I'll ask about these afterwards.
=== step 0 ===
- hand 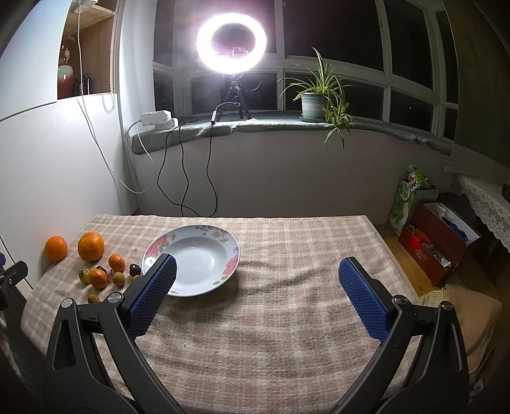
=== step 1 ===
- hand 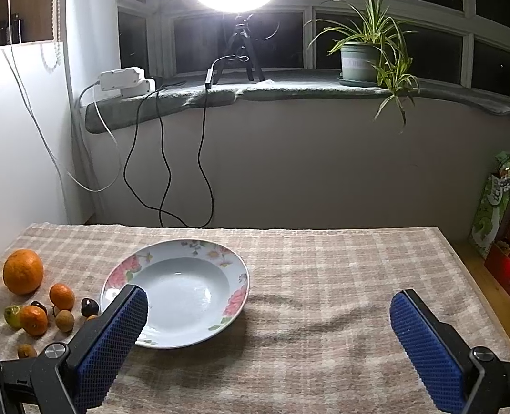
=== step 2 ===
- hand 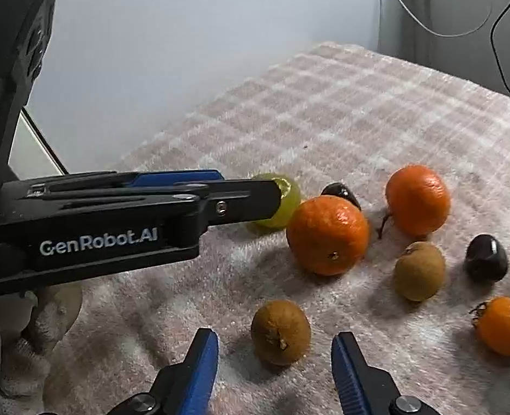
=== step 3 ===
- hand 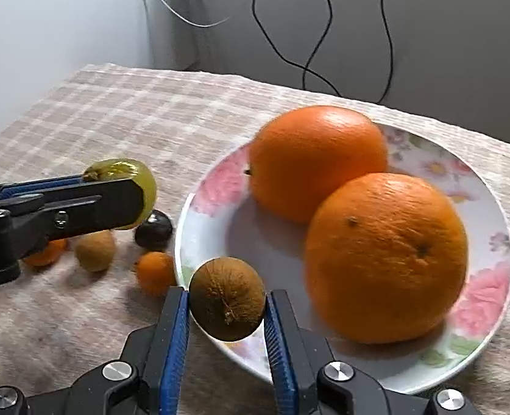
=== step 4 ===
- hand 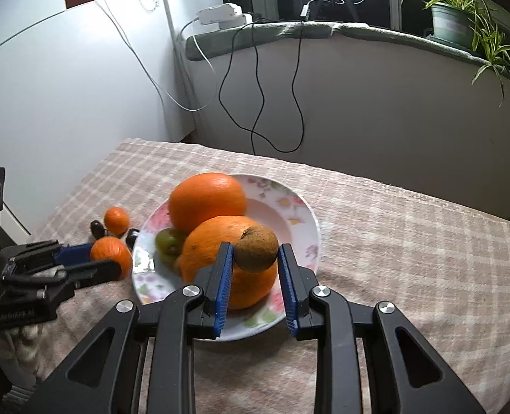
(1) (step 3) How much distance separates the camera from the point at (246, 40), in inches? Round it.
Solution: 24 inches
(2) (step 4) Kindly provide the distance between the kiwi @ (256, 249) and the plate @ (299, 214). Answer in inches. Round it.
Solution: 4 inches
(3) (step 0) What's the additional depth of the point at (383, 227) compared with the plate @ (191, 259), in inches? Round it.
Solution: 18 inches
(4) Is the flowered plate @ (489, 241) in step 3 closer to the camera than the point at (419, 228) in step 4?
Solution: Yes
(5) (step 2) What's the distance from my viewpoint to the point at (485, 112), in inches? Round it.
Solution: 9 inches
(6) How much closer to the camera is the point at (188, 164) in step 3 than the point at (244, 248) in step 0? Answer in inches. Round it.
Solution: 4 inches
